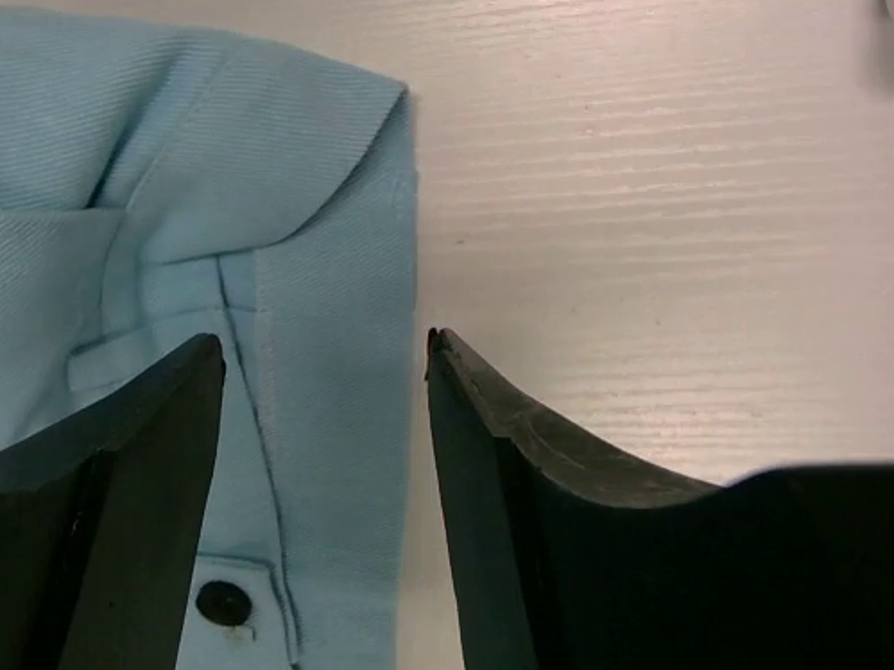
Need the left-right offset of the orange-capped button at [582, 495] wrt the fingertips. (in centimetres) There isn't an orange-capped button in this view.
